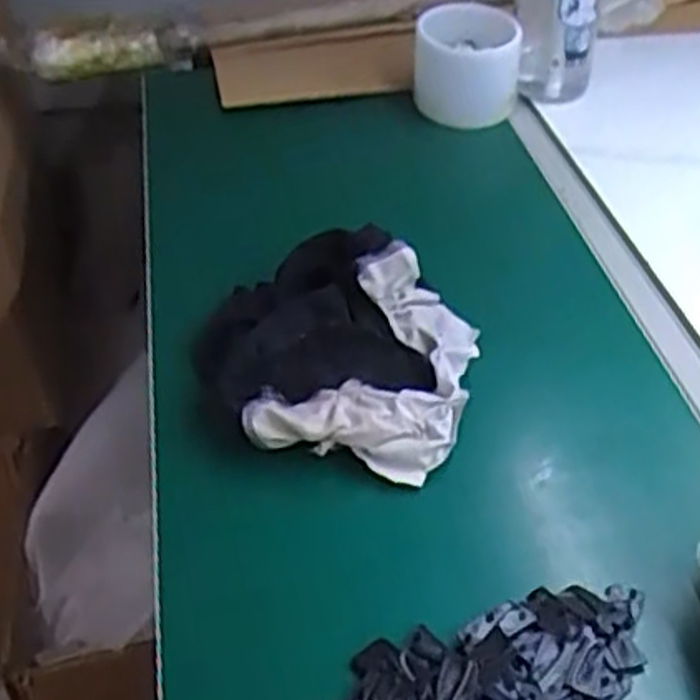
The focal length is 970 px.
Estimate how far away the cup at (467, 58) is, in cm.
83.5
